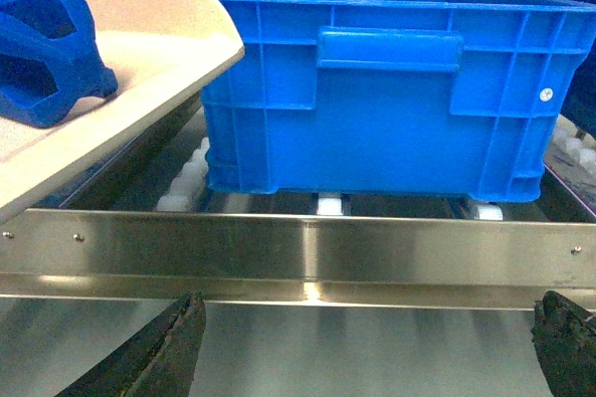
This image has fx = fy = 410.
**Does the large blue crate @ [376, 83] lie closer than 20 inches to the tips of the claw?**
Yes

